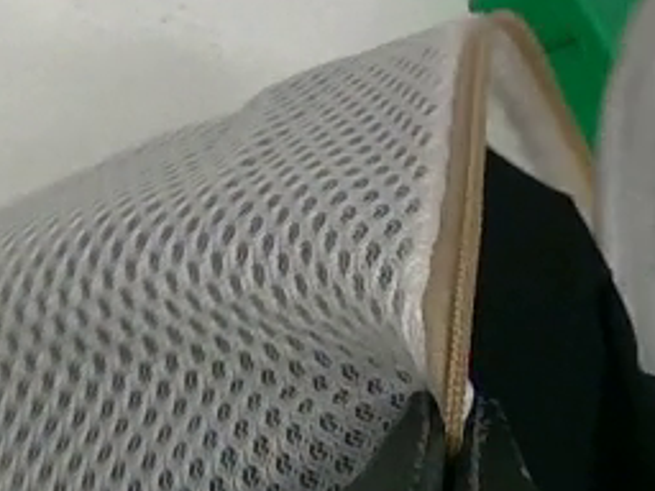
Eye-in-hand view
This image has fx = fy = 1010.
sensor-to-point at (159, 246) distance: 16.4cm
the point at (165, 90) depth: 35.3cm
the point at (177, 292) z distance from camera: 15.9cm
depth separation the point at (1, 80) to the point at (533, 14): 17.2cm
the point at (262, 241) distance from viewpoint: 15.5cm
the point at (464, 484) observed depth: 10.5cm
